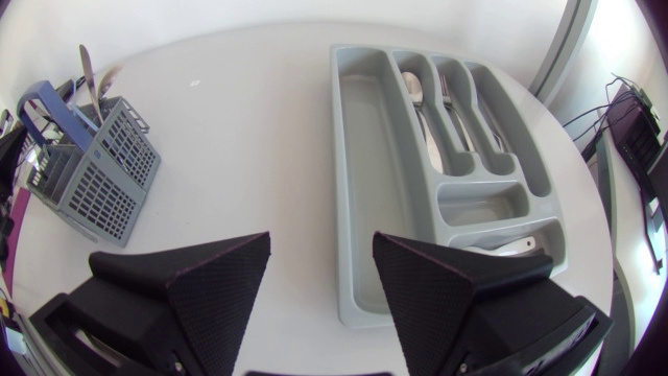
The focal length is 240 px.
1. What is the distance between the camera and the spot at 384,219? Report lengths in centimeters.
approx. 23.2 centimeters
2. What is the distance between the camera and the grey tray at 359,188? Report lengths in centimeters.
approx. 25.2 centimeters
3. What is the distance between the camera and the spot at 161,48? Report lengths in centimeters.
approx. 52.9 centimeters
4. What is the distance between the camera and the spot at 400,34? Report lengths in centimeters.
approx. 48.1 centimeters
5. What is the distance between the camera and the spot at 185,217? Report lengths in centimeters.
approx. 23.6 centimeters
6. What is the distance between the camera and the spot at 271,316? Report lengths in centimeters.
approx. 18.3 centimeters
